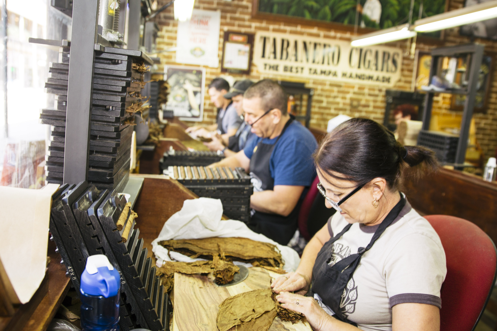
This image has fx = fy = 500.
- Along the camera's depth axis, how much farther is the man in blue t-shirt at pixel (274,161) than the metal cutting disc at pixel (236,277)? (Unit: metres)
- Approximately 0.79 m
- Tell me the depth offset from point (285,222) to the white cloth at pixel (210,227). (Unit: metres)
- Approximately -0.55 m
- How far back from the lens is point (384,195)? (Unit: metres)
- Approximately 1.34 m
